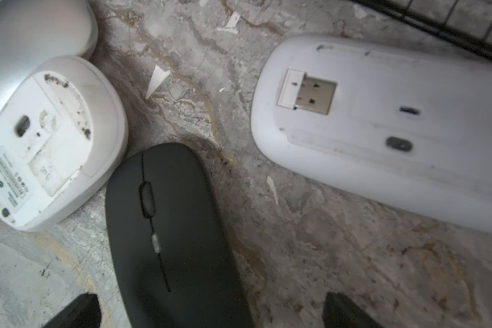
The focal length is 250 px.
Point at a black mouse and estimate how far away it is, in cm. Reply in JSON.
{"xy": [182, 293], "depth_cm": 11.1}
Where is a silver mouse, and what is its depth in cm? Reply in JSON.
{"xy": [39, 26], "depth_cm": 13.4}
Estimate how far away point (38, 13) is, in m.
0.135
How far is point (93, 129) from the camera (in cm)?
11.3
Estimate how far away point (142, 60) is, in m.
0.143
